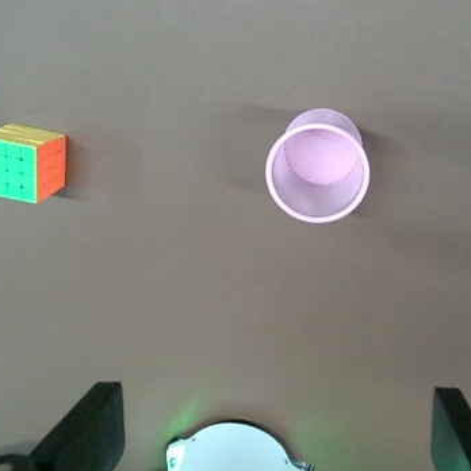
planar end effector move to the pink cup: 0.02 meters to the right and 0.08 meters up
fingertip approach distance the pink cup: 0.38 meters
